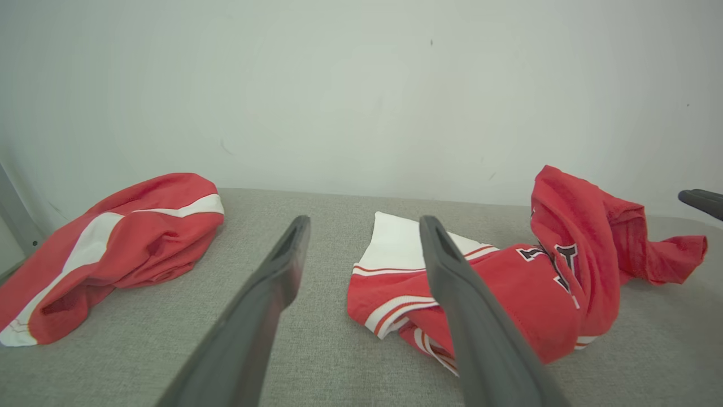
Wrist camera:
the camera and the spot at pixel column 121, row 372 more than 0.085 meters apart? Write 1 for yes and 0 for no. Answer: 1
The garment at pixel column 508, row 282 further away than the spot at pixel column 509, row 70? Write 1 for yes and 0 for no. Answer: 0
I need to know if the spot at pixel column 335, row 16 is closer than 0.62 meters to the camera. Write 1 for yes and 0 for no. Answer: 1
